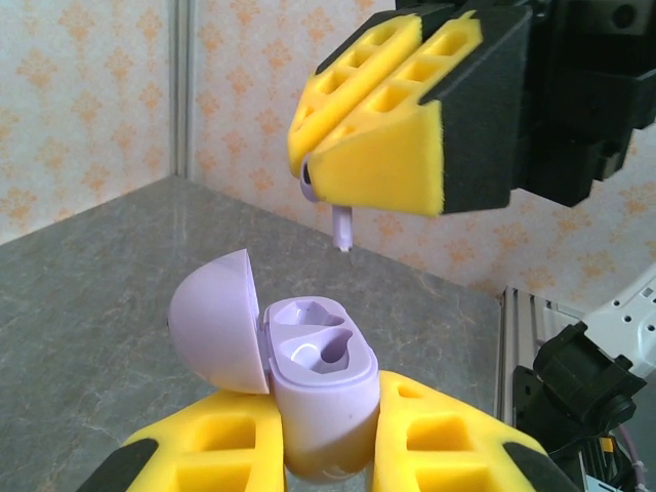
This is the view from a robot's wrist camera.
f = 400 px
Distance of the lavender earbud at (343, 229) from the lens?
A. 9 cm B. 18 cm C. 13 cm D. 26 cm
C. 13 cm
Compare the depth of the spot at pixel (17, 72) and the open case at (317, 379); which is closer to the camera?
A. the open case at (317, 379) B. the spot at pixel (17, 72)
A. the open case at (317, 379)
From where this photo was taken, how far away is the spot at pixel (488, 261)?
A. 73 cm B. 52 cm C. 149 cm D. 105 cm
A. 73 cm
Is the spot at pixel (627, 333) more remote from the camera than the spot at pixel (340, 258)?
A. Yes B. No
B. No
Find the depth of the spot at pixel (395, 57).
A. 13 cm B. 21 cm
A. 13 cm
Depth of the spot at pixel (652, 169) from the viewer?
A. 58 cm B. 35 cm C. 21 cm
A. 58 cm
How far is the lavender earbud at (343, 229) from the open case at (317, 379)?
A. 31 cm B. 14 cm C. 7 cm
C. 7 cm
Where along the depth axis is the spot at pixel (200, 435), counting from the camera?
A. 12 cm B. 22 cm C. 7 cm D. 4 cm
C. 7 cm
